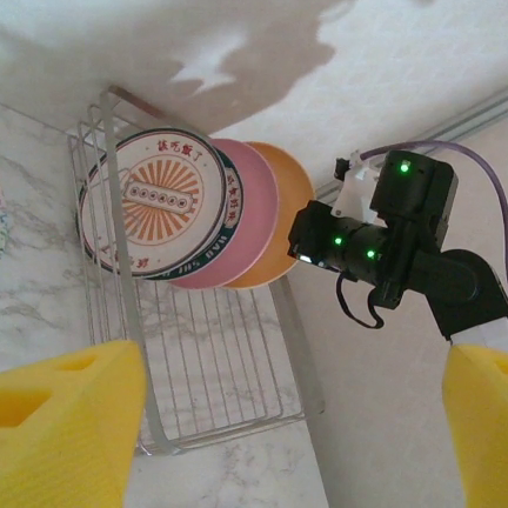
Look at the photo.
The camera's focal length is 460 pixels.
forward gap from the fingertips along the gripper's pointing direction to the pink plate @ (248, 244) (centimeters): 38
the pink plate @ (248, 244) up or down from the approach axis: down
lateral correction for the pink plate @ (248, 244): left
